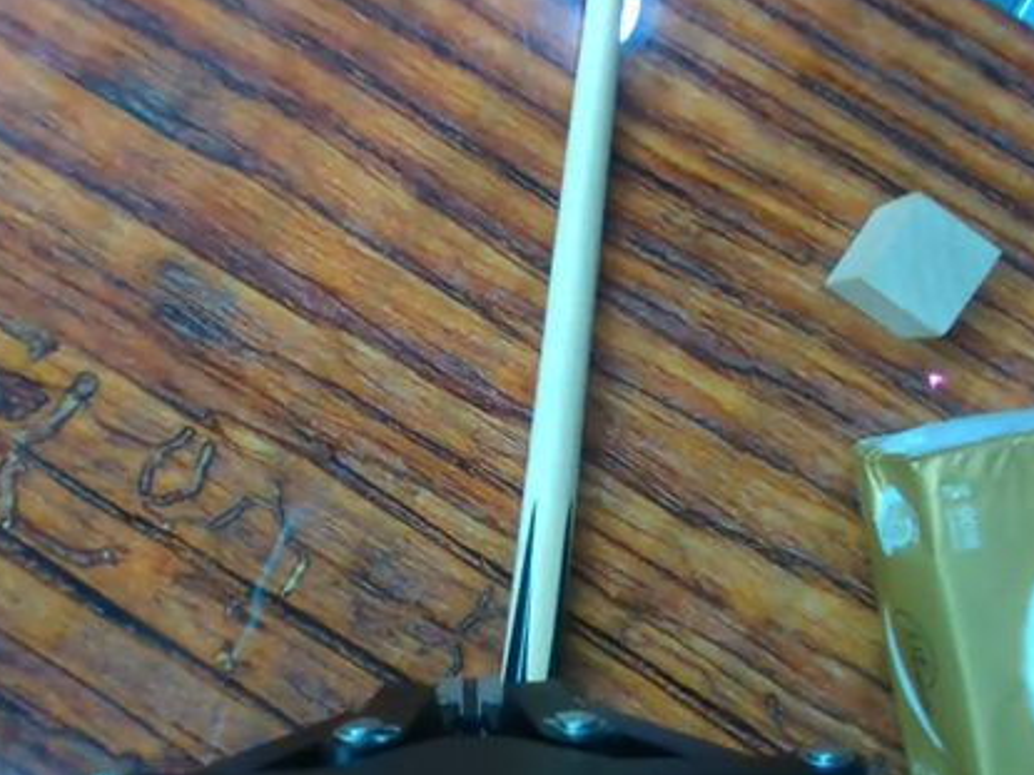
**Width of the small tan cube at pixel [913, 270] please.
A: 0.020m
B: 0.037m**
B

